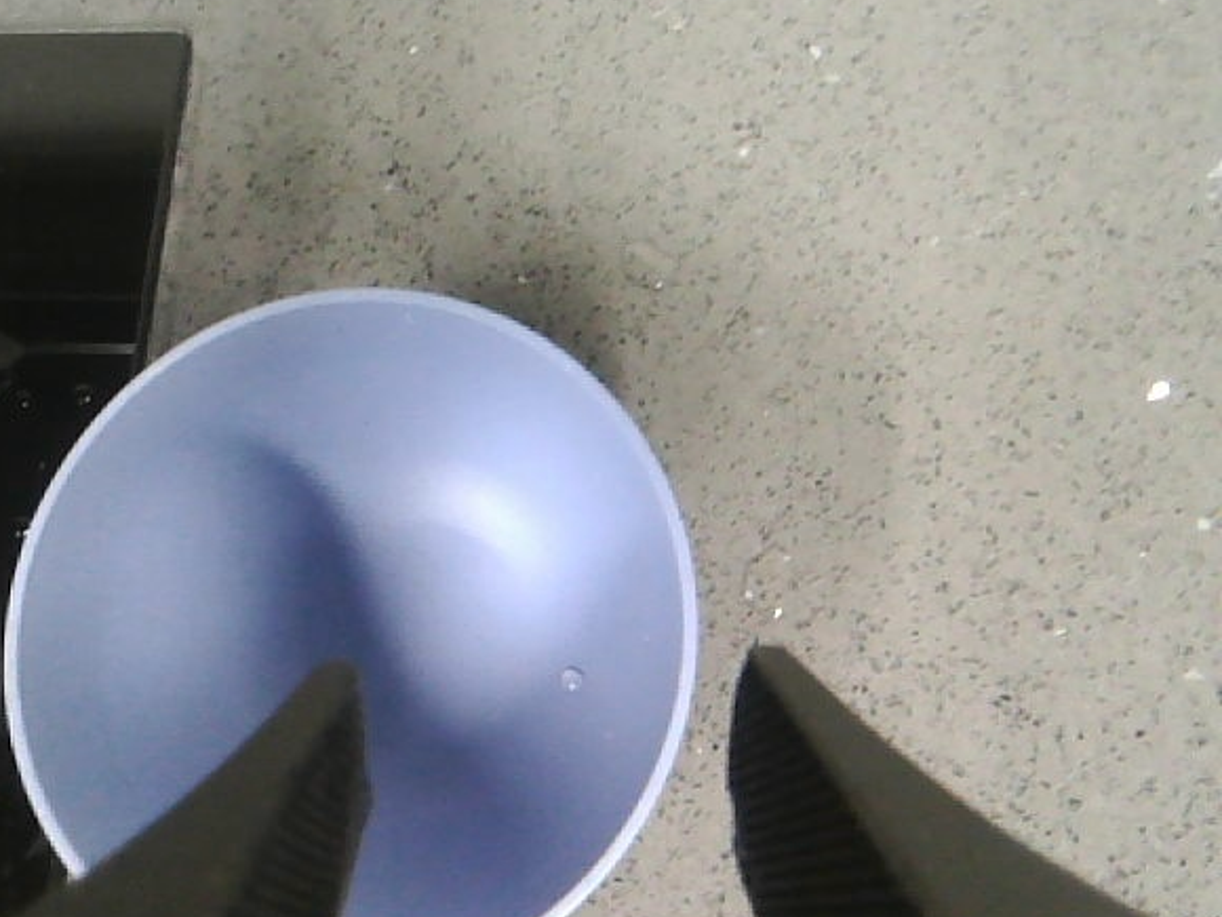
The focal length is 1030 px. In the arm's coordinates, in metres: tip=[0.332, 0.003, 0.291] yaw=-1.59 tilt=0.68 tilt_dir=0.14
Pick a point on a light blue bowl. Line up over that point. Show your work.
Light blue bowl: at (386, 481)
Where the gripper would land: (625, 750)
Gap right in the picture ≈ -0.063 m
Gap up in the picture ≈ 0.074 m
Picture right, in the arm's axes = (cos(yaw), sin(yaw)) = (cos(-1.59), sin(-1.59)) = (-0.019, -1.000)
Picture up, in the arm's axes = (-sin(yaw), cos(yaw)) = (1.000, -0.019)
Move = gap right * picture right + gap up * picture up = -0.063 * (-0.019, -1.000) + 0.074 * (1.000, -0.019) = (0.075, 0.062) m
New position = tip + move = (0.332, 0.003) + (0.075, 0.062) = (0.407, 0.065) m
Length of the move = sqrt(0.075^2 + 0.062^2) = 0.097 m
Already lined up (within 0.02 m)? 0.097 >= 0.02, so no
